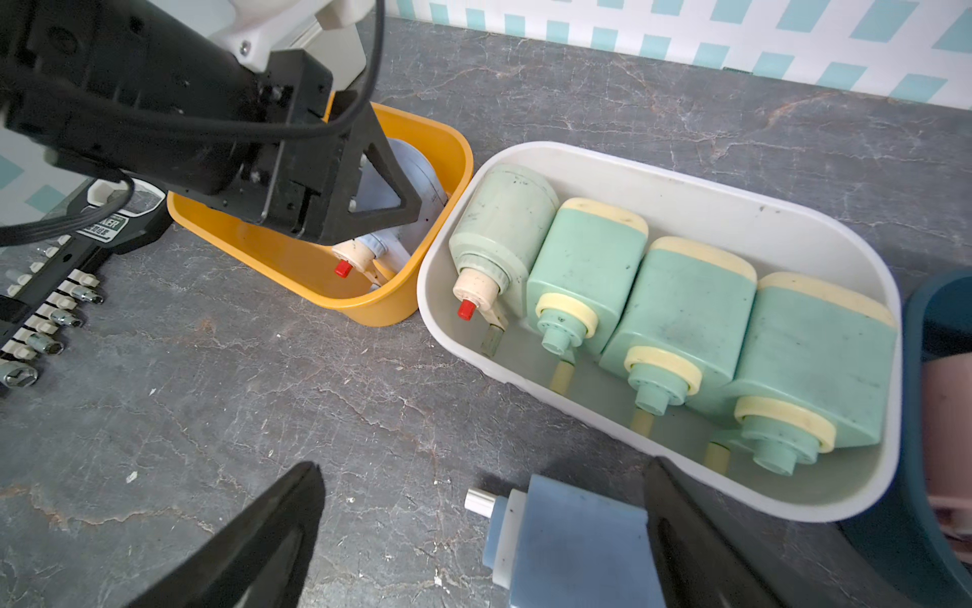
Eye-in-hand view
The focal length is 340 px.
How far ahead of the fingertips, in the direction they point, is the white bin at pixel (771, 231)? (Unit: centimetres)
about 15 centimeters

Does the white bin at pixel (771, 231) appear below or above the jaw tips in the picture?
above

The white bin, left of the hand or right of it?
right

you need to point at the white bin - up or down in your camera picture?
up

